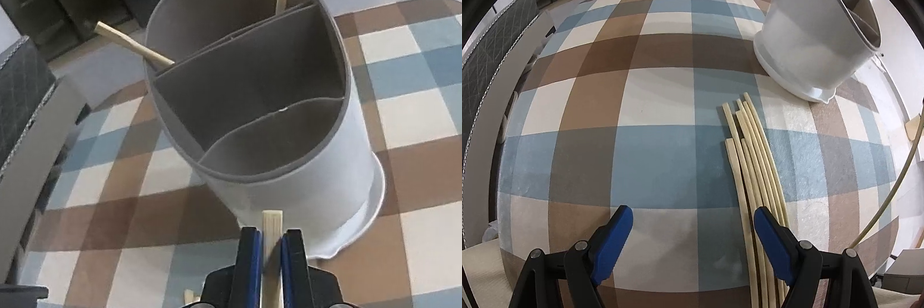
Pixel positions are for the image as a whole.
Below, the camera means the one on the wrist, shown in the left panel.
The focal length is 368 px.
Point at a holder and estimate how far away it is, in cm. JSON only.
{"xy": [263, 101], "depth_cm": 22.8}
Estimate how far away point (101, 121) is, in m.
0.509
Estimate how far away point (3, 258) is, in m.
0.694
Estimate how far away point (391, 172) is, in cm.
27.8
